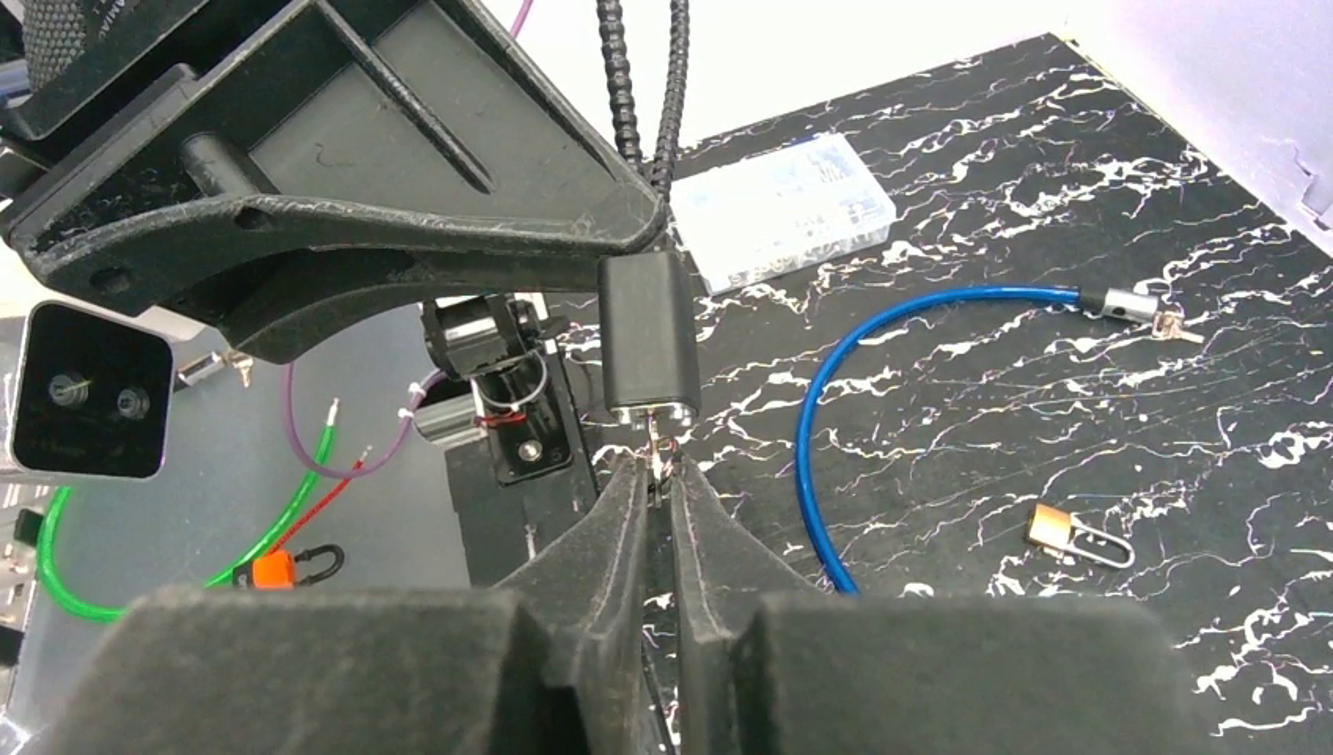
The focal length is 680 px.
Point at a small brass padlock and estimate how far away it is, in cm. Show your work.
Pixel: (1052, 527)
Edge pixels: (1030, 522), (1133, 560)
Size in pixels = √((1133 − 1030)² + (560 − 522)²) = 110 px
True size ≈ 7.7 cm
Distance from the camera = focal length × true size / size in pixels = 680 × 7.7 / 110 = 47.6 cm
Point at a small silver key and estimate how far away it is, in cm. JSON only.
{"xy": [1168, 321], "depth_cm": 60.1}
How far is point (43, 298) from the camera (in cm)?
15.9
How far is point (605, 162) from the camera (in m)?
0.139
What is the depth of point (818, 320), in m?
0.652
